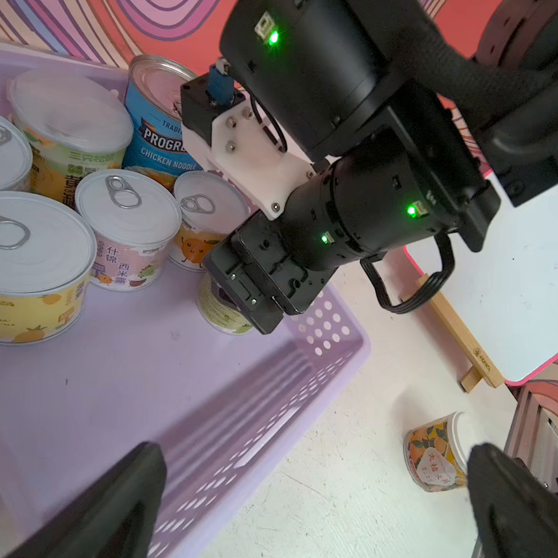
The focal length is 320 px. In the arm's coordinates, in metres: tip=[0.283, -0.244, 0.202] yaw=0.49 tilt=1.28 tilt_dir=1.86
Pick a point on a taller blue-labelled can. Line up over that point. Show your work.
Taller blue-labelled can: at (158, 157)
Going straight down, the gripper lands at: (192, 518)
Error right in the image: about -0.096 m
Error up in the image: about 0.244 m
Image right, in the arm's axes = (cos(yaw), sin(yaw)) = (cos(0.49), sin(0.49)) = (0.882, 0.471)
Image up, in the arm's axes = (-sin(yaw), cos(yaw)) = (-0.471, 0.882)
Move = error right * image right + error up * image up = -0.096 * (0.882, 0.471) + 0.244 * (-0.471, 0.882) = (-0.200, 0.170) m
Target = tip + move = (0.283, -0.244) + (-0.200, 0.170) = (0.083, -0.074) m
Length of the move = sqrt((-0.200)^2 + 0.170^2) = 0.262 m
Lined up already (within 0.02 m)? 0.262 >= 0.02, so no
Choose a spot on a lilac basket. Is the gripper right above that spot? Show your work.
Lilac basket: at (142, 375)
Going straight down, the gripper lands at: (192, 518)
Error right in the image: about -0.040 m
Error up in the image: about 0.093 m
Image right, in the arm's axes = (cos(yaw), sin(yaw)) = (cos(0.49), sin(0.49)) = (0.882, 0.471)
Image up, in the arm's axes = (-sin(yaw), cos(yaw)) = (-0.471, 0.882)
Move = error right * image right + error up * image up = -0.040 * (0.882, 0.471) + 0.093 * (-0.471, 0.882) = (-0.079, 0.063) m
Target = tip + move = (0.283, -0.244) + (-0.079, 0.063) = (0.204, -0.181) m
Length of the move = sqrt((-0.079)^2 + 0.063^2) = 0.101 m
Lined up (within 0.02 m)? 0.101 >= 0.02, so no
